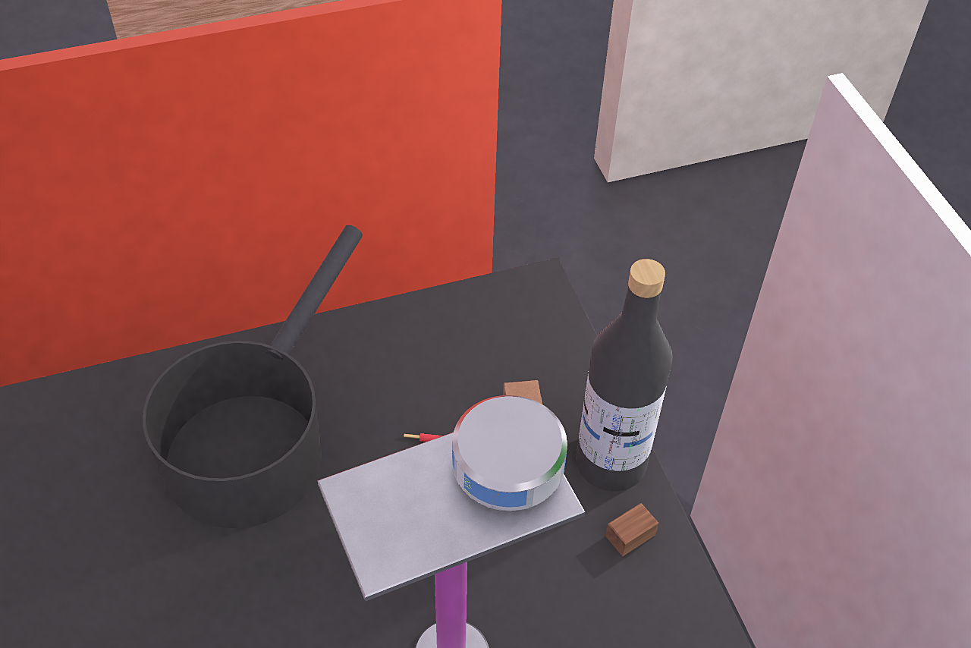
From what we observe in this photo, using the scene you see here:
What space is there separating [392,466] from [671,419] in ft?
4.767

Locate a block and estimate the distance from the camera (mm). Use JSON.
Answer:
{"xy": [631, 529], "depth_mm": 1146}

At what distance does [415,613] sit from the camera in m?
1.113

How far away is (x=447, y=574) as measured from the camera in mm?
926

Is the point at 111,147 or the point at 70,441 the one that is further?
the point at 111,147

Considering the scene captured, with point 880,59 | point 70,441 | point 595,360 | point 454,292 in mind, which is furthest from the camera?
point 880,59

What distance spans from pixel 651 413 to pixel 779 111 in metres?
1.750

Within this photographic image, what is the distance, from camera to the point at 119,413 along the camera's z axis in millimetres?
1253

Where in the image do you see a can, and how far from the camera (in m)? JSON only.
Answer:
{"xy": [509, 452], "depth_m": 0.840}

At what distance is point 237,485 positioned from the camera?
3.618 ft

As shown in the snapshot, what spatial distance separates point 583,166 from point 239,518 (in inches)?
67.75

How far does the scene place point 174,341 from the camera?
1708 millimetres

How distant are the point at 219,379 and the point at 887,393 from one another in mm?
776

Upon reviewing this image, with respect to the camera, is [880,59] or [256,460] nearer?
[256,460]

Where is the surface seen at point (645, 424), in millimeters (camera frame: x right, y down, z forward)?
(156, 97, 1118)

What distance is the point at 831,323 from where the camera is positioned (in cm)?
146.0

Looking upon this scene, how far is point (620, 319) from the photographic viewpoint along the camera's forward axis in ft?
3.426

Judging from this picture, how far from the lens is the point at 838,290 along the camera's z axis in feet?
4.673

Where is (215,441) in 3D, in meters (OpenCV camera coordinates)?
(-0.288, 0.125, 1.229)
